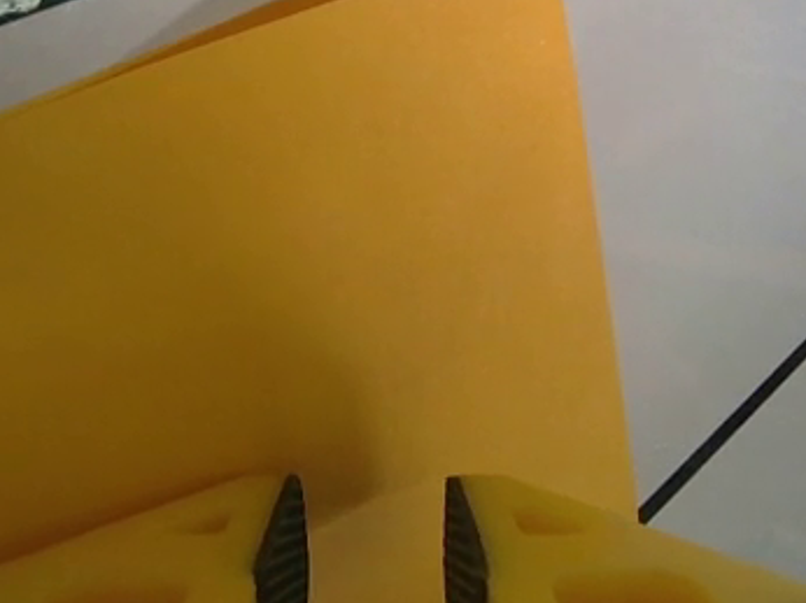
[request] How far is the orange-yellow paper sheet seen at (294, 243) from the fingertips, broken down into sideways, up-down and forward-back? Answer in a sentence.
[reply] Your fingertips get to the orange-yellow paper sheet if you move the hand 0.3 inches left, 1.2 inches up and 0.2 inches forward.
